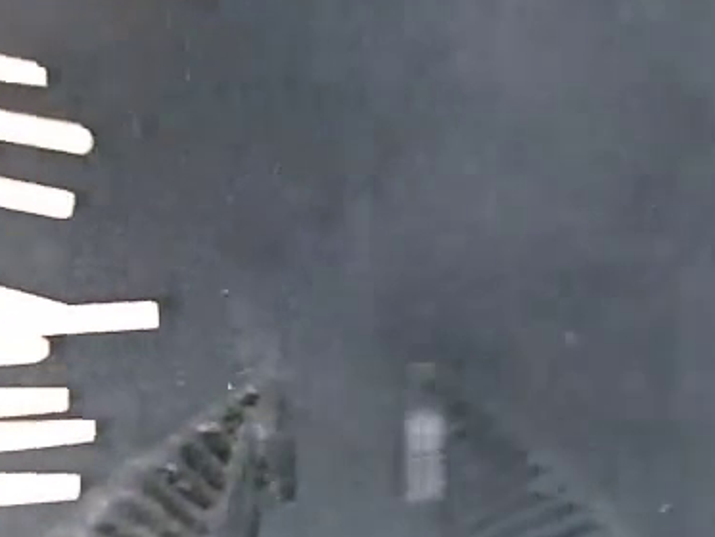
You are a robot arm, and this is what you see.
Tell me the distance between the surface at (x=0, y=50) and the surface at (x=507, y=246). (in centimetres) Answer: 12 cm
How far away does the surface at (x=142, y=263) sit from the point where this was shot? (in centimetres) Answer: 18 cm
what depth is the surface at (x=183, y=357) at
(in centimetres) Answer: 19 cm
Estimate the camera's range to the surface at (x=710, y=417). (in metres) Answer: 0.21 m
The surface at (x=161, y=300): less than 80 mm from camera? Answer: No
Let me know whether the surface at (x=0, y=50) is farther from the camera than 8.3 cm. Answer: Yes
